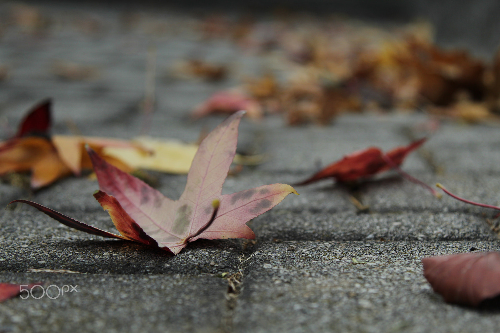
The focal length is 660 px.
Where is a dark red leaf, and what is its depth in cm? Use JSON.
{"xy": [363, 163], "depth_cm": 34.6}
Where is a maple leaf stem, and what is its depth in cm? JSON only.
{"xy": [409, 176], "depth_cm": 32.9}
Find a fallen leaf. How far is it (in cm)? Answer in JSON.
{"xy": [192, 205], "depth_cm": 27.5}
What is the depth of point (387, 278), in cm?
26.3
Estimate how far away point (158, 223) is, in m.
0.279
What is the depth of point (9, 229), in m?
0.307
